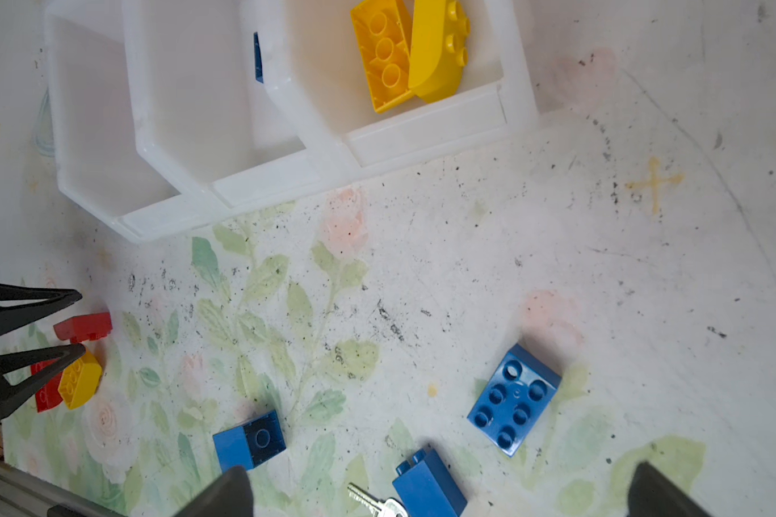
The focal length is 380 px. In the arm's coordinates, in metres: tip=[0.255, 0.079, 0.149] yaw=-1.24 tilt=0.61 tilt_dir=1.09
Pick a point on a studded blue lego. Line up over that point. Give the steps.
Studded blue lego: at (523, 386)
Going straight down, the gripper lands at: (547, 349)
Gap right in the picture ≈ -0.009 m
Gap up in the picture ≈ -0.015 m
Picture right, in the arm's axes = (cos(yaw), sin(yaw)) = (cos(-1.24), sin(-1.24)) = (0.325, -0.946)
Picture up, in the arm's axes = (-sin(yaw), cos(yaw)) = (0.946, 0.325)
Move = gap right × picture right + gap up × picture up = -0.009 × (0.325, -0.946) + (-0.015) × (0.946, 0.325) = (-0.017, 0.004) m
New position = tip + move = (0.255, 0.079) + (-0.017, 0.004) = (0.238, 0.083) m
Distance to move = √((-0.017)² + 0.004²) = 0.017 m
Lined up to begin with (within 0.02 m)? 0.017 < 0.02, so yes
